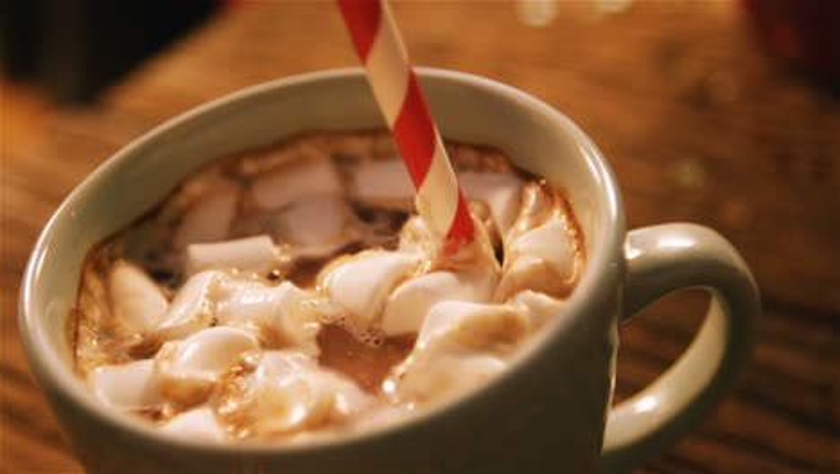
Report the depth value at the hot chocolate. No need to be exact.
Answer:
0.25 meters
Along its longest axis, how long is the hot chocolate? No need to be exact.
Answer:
0.08 meters
